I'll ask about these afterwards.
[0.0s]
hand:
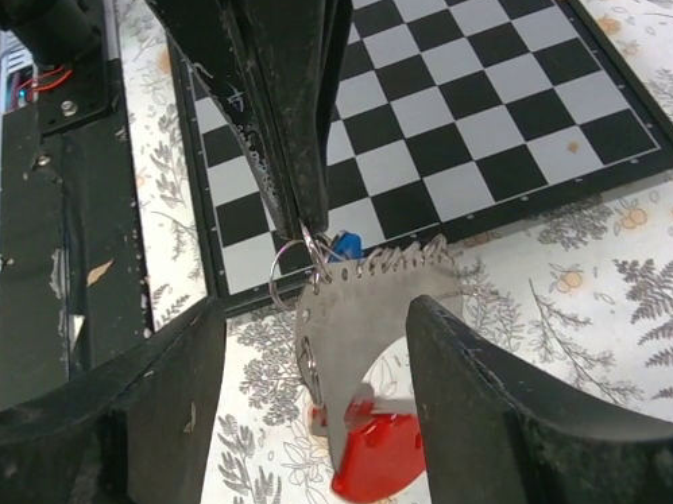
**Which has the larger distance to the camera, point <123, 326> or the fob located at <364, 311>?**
point <123, 326>

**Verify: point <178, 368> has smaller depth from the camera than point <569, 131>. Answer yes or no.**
yes

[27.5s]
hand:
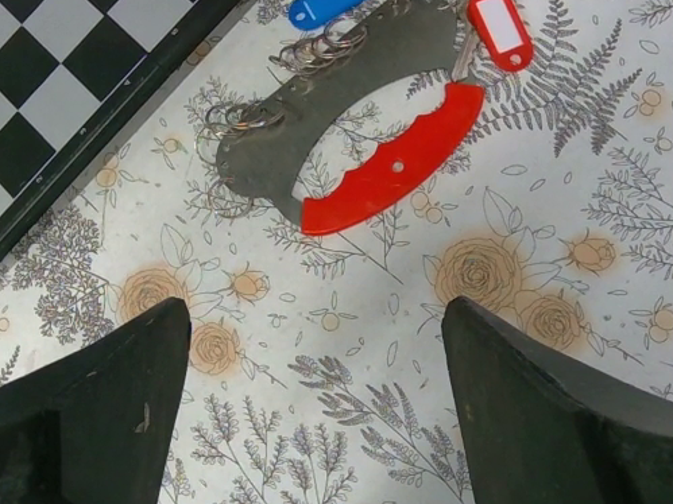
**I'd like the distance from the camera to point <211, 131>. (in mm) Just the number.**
320

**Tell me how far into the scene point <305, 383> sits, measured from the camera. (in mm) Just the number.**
300

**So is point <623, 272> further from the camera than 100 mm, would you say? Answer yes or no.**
yes

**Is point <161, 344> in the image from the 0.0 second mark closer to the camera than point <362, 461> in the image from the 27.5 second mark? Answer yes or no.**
yes

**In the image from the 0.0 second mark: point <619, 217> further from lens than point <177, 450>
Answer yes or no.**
yes

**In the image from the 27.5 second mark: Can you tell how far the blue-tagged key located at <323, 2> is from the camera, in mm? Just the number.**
311

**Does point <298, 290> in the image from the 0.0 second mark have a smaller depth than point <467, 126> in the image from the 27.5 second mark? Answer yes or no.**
no

